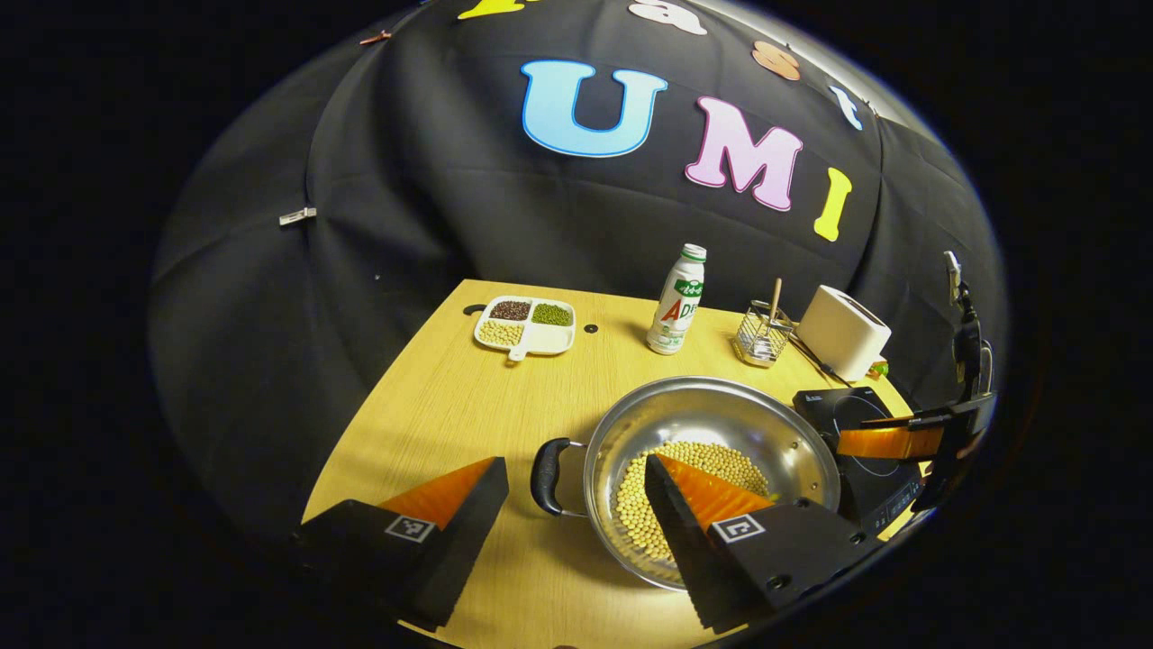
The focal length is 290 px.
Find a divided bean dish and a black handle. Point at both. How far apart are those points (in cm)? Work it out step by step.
Divided bean dish: at (526, 325), depth ≈ 46.3 cm
Black handle: at (546, 465), depth ≈ 19.7 cm
Offset across the image ≈ 13.8 cm
Depth offset = 46.3 - 19.7 = 26.6 cm
Straight-line distance = sqrt(offset across the image^2 + depth offset^2) = sqrt(13.8^2 + 26.6^2) = 30.0 cm
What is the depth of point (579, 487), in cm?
25.0
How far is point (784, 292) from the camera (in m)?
0.762
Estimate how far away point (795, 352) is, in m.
0.538
